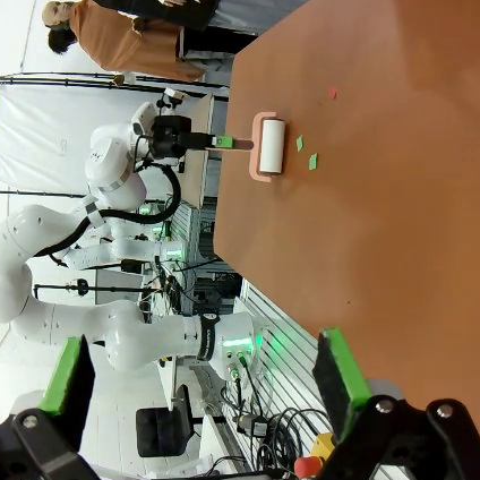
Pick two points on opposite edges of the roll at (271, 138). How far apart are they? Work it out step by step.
Actual span ~ 10.8 cm
Edge pixels: (270, 174), (273, 119)
Apparent span = sqrt((273 - 270)**2 + (174 - 119)**2) = 55 px
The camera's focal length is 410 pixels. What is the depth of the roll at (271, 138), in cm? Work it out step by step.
Distance from the camera = focal length * actual span / apparent span = 410 * 10.8 / 55 = 80.5 cm
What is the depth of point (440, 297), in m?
0.388
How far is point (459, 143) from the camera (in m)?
0.371
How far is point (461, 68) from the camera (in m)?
0.360
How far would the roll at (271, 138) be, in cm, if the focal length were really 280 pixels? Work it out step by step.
Distance from the camera = focal length * actual span / apparent span = 280 * 10.8 / 55 = 55.0 cm
